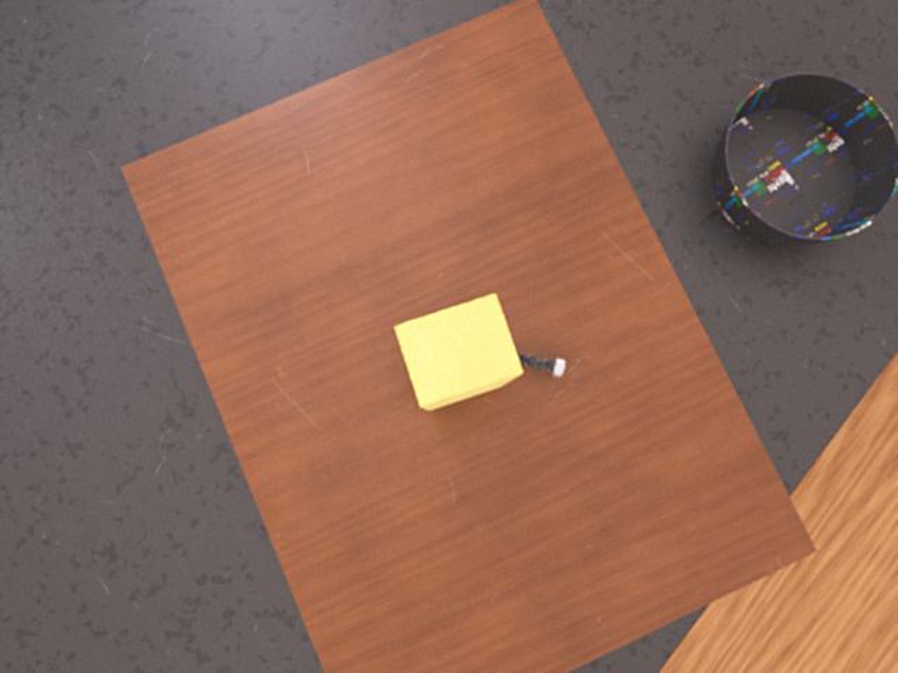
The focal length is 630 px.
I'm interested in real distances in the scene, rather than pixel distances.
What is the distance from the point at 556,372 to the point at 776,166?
approx. 210 mm
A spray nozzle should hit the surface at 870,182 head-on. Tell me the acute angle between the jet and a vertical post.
approx. 80 degrees
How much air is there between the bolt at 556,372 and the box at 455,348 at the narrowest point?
approx. 4 mm
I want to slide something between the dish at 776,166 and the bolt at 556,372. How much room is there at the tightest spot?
approx. 146 mm
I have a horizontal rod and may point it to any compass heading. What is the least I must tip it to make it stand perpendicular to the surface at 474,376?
approx. 90 degrees
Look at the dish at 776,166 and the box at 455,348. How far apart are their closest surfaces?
approx. 177 mm
